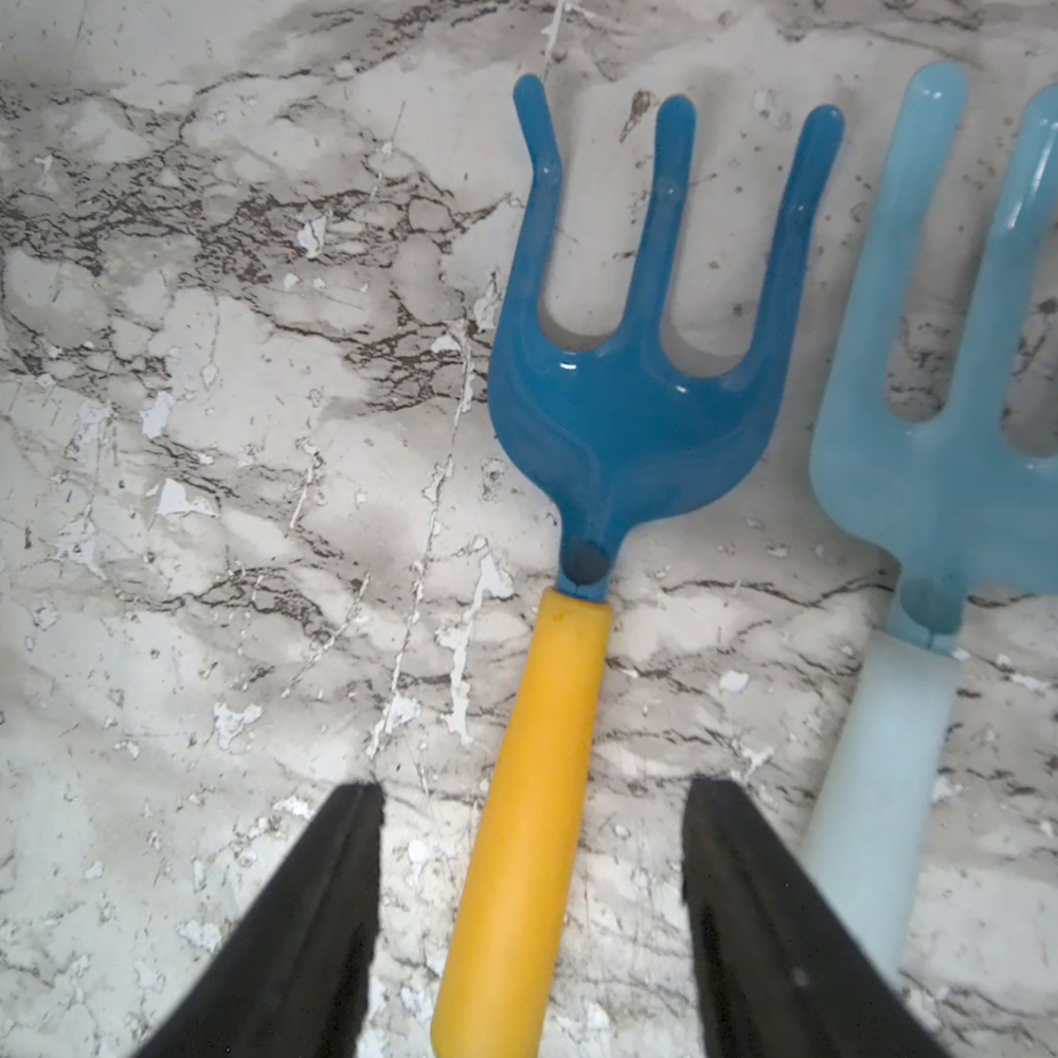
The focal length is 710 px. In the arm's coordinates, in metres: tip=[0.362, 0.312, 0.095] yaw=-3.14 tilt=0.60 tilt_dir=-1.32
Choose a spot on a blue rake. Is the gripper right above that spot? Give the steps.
Blue rake: at (614, 409)
Spot straight below the gripper: (565, 702)
Error right in the image ≈ 0.011 m
Error up in the image ≈ 0.064 m
Image right, in the arm's axes = (cos(yaw), sin(yaw)) = (cos(-3.14), sin(-3.14)) = (-1.000, -0.002)
Image up, in the arm's axes = (-sin(yaw), cos(yaw)) = (0.002, -1.000)
Move = error right × image right + error up × image up = 0.011 × (-1.000, -0.002) + 0.064 × (0.002, -1.000) = (-0.011, -0.064) m
Goal = tip + move = (0.362, 0.312) + (-0.011, -0.064) = (0.351, 0.248) m
Length of the move = √((-0.011)² + (-0.064)²) = 0.065 m
Lined up (within 0.02 m)? 0.065 ≥ 0.02, so no
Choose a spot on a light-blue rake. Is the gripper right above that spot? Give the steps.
Light-blue rake: at (970, 455)
Spot straight below the gripper: (565, 702)
Error right in the image ≈ 0.089 m
Error up in the image ≈ 0.053 m
Image right, in the arm's axes = (cos(yaw), sin(yaw)) = (cos(-3.14), sin(-3.14)) = (-1.000, -0.002)
Image up, in the arm's axes = (-sin(yaw), cos(yaw)) = (0.002, -1.000)
Move = error right × image right + error up × image up = 0.089 × (-1.000, -0.002) + 0.053 × (0.002, -1.000) = (-0.089, -0.053) m
Goal = tip + move = (0.362, 0.312) + (-0.089, -0.053) = (0.273, 0.259) m
Length of the move = √((-0.089)² + (-0.053)²) = 0.104 m
Lined up (within 0.02 m)? 0.104 ≥ 0.02, so no
